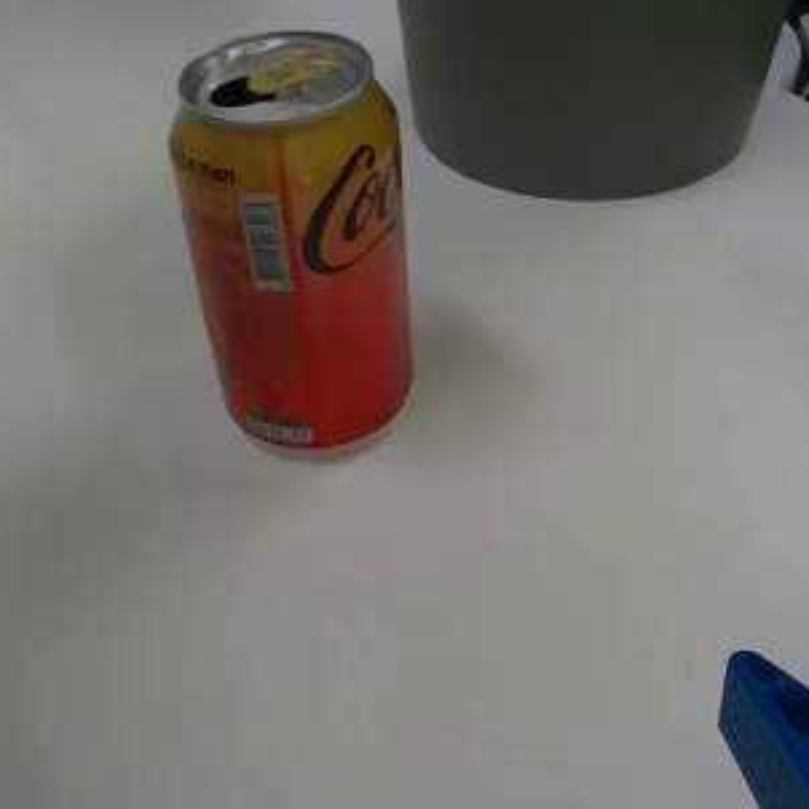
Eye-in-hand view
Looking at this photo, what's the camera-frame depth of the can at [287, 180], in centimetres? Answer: Roughly 27.7 centimetres.
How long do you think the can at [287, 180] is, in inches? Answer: Roughly 5.0 inches.
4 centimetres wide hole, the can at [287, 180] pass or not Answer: No.
